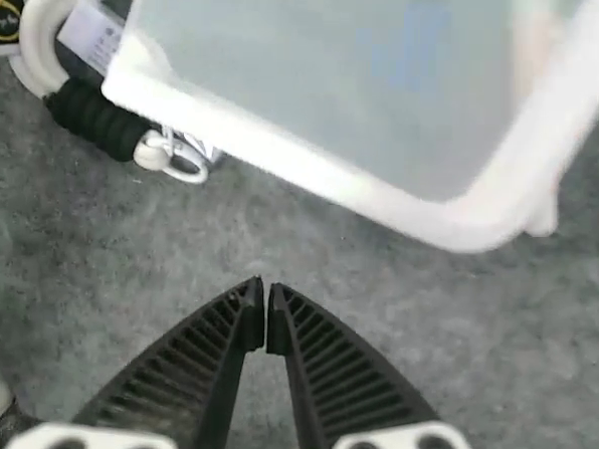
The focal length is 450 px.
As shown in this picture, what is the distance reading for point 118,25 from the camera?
0.152 m

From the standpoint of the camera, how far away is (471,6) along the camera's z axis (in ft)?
0.472

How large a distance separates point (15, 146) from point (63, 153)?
0.018m

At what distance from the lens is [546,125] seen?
0.415ft

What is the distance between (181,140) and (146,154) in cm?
1.4

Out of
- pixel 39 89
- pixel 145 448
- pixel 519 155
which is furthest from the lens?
pixel 39 89

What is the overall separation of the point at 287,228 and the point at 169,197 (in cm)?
4.6

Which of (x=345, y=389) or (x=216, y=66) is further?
(x=216, y=66)

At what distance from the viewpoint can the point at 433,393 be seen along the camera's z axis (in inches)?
7.46

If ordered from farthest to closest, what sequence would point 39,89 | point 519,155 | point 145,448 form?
point 39,89 → point 519,155 → point 145,448

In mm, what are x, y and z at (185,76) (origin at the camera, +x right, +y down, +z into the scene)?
(-38, -50, 153)

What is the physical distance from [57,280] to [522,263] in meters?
0.181

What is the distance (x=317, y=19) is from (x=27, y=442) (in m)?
0.136

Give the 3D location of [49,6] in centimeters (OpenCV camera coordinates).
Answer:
(-8.4, -7.3, 15.2)

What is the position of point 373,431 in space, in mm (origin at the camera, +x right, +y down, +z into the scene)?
(13, 37, 81)

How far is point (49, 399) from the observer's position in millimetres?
203

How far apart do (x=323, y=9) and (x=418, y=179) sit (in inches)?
2.56

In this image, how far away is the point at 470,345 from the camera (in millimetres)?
181

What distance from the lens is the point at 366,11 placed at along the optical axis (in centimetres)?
14.7

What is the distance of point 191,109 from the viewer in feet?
0.500

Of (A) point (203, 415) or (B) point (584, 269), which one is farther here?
(B) point (584, 269)

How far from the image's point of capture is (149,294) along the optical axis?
0.601 ft

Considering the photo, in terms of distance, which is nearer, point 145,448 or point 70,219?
point 145,448
